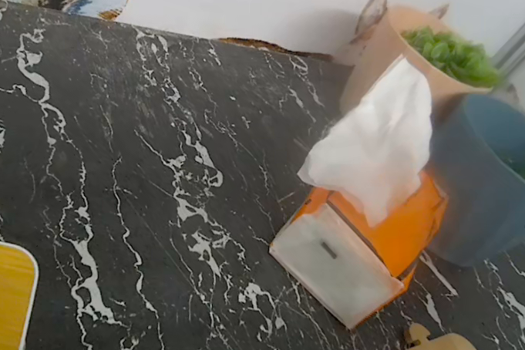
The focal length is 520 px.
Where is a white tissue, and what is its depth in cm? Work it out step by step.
Pixel: (369, 157)
Opposite edges: (347, 112), (420, 181)
Apparent size = √((420 - 347)² + (181 - 112)²) = 100 px
Real size ≈ 7.9 cm
Distance = focal length · real size / apparent size = 520 · 7.9 / 100 = 41.1 cm
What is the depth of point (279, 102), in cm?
59.6
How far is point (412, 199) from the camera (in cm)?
42.5
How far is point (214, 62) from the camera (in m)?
0.593
